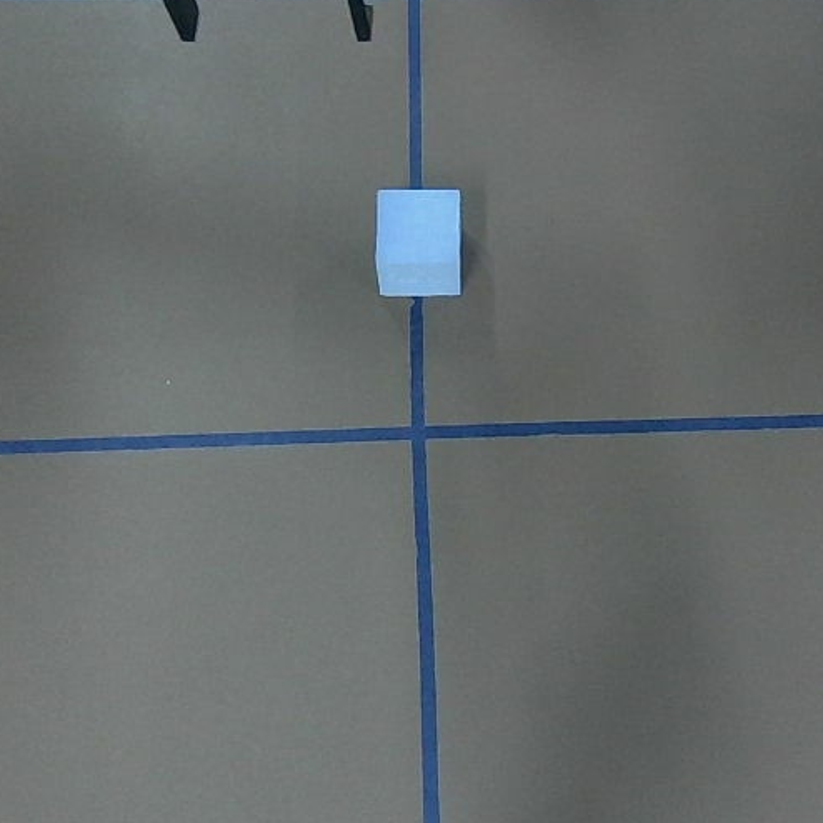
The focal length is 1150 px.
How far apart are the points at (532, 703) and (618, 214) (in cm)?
37.7
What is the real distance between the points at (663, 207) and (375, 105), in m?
0.25
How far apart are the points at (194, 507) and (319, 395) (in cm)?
11.7
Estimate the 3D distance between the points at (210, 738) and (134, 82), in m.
0.52
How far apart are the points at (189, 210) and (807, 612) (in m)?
0.55
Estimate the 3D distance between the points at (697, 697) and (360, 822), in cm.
23.3
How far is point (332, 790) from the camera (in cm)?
73.3
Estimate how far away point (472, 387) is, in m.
0.85
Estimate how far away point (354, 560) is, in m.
0.80
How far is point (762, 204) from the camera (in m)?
0.93
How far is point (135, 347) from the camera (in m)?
0.85
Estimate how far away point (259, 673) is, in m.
0.76
